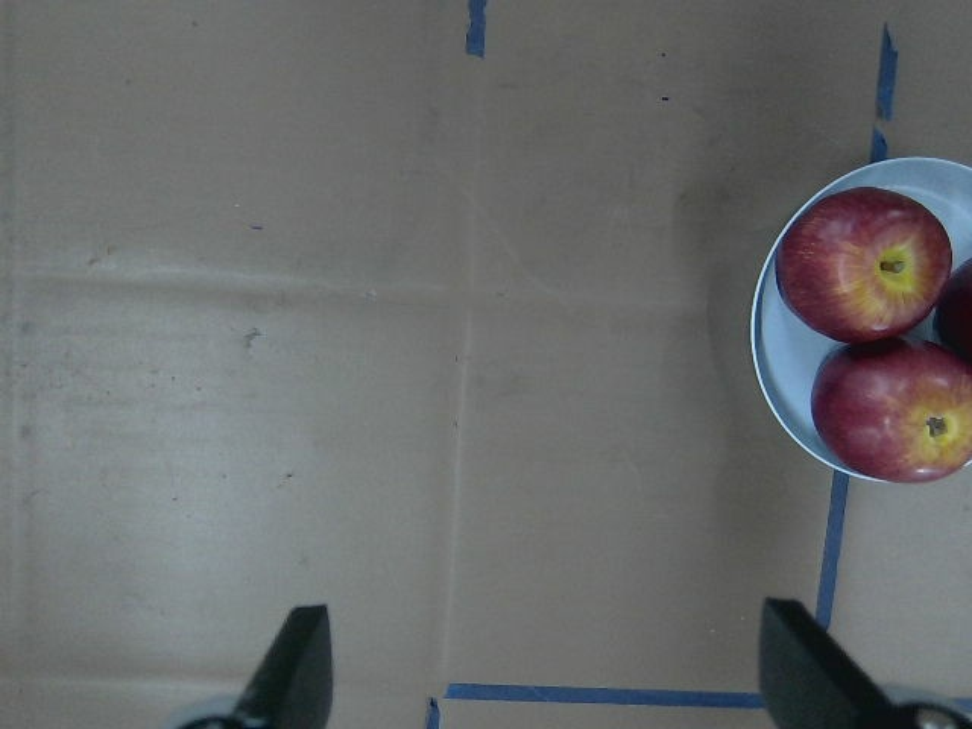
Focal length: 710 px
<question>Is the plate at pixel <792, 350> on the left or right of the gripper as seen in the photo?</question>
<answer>right</answer>
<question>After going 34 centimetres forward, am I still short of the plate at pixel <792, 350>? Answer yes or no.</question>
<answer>no</answer>
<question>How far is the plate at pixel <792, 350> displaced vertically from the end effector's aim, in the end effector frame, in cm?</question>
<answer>4.1 centimetres up</answer>
